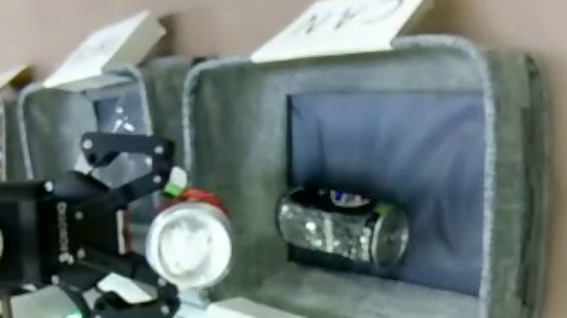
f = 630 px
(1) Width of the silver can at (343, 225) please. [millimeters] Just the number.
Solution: 55
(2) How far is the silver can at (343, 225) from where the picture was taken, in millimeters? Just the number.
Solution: 512
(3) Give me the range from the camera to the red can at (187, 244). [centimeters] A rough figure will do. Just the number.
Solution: 40
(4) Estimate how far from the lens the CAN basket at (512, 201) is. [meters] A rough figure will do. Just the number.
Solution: 0.37
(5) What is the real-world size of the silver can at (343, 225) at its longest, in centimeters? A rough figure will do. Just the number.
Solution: 12
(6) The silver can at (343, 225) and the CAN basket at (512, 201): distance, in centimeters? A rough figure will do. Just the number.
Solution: 17
